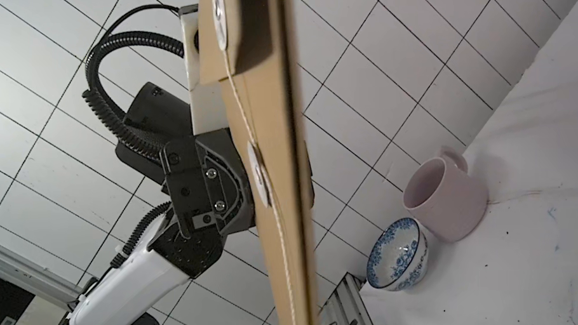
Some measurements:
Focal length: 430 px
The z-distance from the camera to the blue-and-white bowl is 72.4 cm.
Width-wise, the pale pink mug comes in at 12.4 cm.
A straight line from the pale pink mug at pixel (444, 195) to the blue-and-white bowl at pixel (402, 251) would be 14.1 cm long.
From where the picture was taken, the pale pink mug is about 62.5 cm away.
